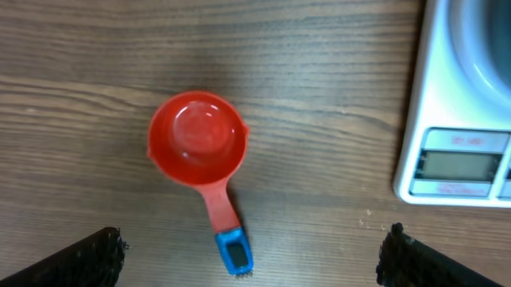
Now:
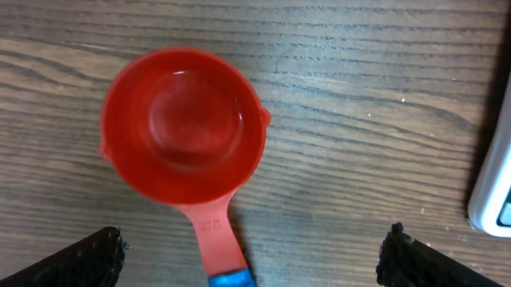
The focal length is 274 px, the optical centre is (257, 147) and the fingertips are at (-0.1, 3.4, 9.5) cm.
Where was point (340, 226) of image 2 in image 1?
[305, 200]
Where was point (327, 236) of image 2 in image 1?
[296, 208]
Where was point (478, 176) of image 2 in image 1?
[398, 162]
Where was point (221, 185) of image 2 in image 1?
[221, 173]
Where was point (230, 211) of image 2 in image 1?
[228, 190]
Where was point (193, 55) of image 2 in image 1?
[202, 96]
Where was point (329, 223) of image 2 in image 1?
[297, 199]
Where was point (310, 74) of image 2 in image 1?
[278, 97]
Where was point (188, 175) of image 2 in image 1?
[200, 168]
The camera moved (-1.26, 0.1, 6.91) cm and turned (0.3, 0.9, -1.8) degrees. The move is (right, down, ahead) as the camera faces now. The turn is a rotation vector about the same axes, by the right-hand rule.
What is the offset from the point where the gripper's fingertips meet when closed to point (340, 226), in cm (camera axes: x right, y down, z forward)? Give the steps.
In image 1: (305, 200)
Lens distortion: small
Without the rotation = (305, 200) rotated by (-0.3, -0.9, 1.8) degrees = (299, 203)
Disparity in x = 299 - 340 = -41 px
Pixels from centre = 299 - 257 = 42 px
Depth = (focal length * move right - pixels from centre * move ahead) / disparity = (274 * (-1.26) - 42 * 6.91) / (-41) = (-345.24 - 290.22) / (-41) = -635.46 / (-41) = 15.5 cm
Right of the camera = (x - centre x) * depth / focal length = (340 - 257) * 15.5 / 274 = 4.7 cm
Down from the camera = (y - centre y) * depth / focal length = (226 - 147) * 15.5 / 274 = 4.5 cm
Offset = (right, down, depth) - fingertips = (4.7, 4.5, 15.5) - (-0.1, 3.4, 9.5) = (4.8, 1.1, 6.0) cm
Between the fingers? no
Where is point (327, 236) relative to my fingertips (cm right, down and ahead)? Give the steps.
In image 1: (296, 208)
Lens distortion: small
Without the rotation = (296, 208) rotated by (-0.3, -0.9, 1.8) degrees = (290, 211)
Disparity in x = 290 - 327 = -37 px
Pixels from centre = 290 - 257 = 33 px
Depth = (focal length * move right - pixels from centre * move ahead) / disparity = (274 * (-1.26) - 33 * 6.91) / (-37) = (-345.24 - 228.03) / (-37) = -573.27 / (-37) = 15.5 cm
Right of the camera = (x - centre x) * depth / focal length = (327 - 257) * 15.5 / 274 = 4.0 cm
Down from the camera = (y - centre y) * depth / focal length = (236 - 147) * 15.5 / 274 = 5.0 cm
Offset = (right, down, depth) - fingertips = (4.0, 5.0, 15.5) - (-0.1, 3.4, 9.5) = (4.1, 1.6, 6.0) cm
Between the fingers? no
